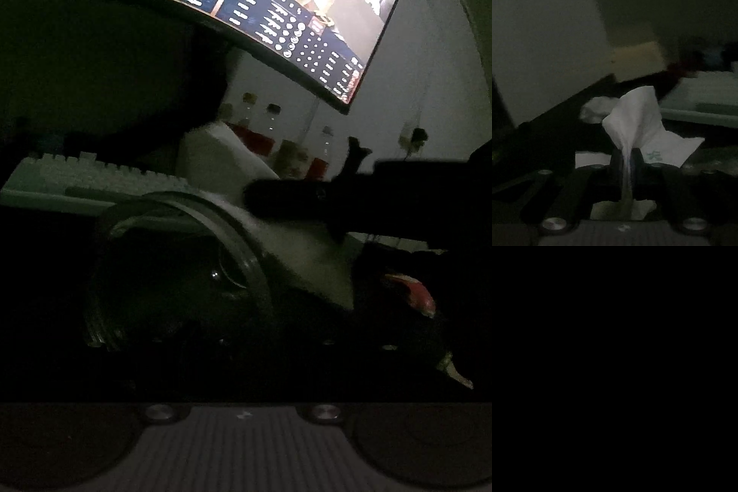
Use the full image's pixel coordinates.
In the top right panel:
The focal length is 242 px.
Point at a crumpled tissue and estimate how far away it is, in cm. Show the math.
Pixel: (597, 107)
Edges: (584, 122), (608, 97)
Size in pixels = sqrt((608 - 584)^2 + (122 - 97)^2) = 35 px
True size: about 6.9 cm
Depth = focal length * true size / size in pixels = 242 * 6.9 / 35 = 47.7 cm
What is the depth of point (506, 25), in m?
1.186
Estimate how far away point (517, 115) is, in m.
1.268
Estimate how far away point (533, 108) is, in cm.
131.8
